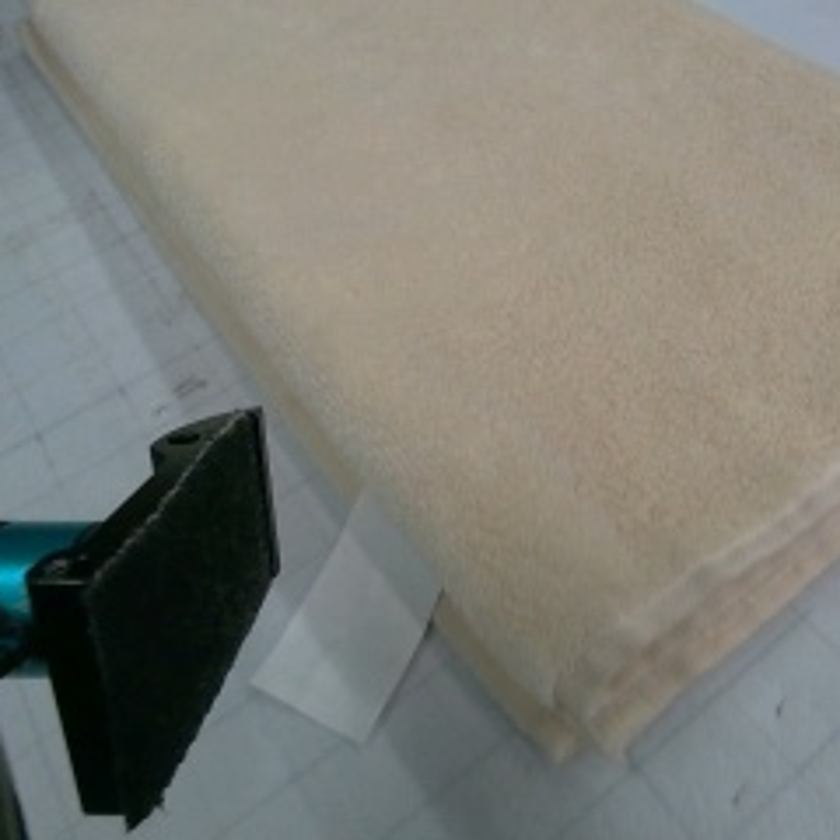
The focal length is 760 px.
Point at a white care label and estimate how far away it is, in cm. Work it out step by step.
Position in the image: (348, 638)
Endpoints: (308, 590), (414, 652)
Size in pixels = sqrt((414 - 308)^2 + (652 - 590)^2) = 123 px
Physical size ≈ 2.8 cm
Distance from the camera = focal length * physical size / size in pixels = 760 * 2.8 / 123 = 17.3 cm
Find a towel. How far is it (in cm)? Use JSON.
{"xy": [593, 264], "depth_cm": 18.6}
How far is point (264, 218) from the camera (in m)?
0.197
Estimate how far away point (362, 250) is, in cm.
19.0
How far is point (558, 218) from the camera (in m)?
0.197
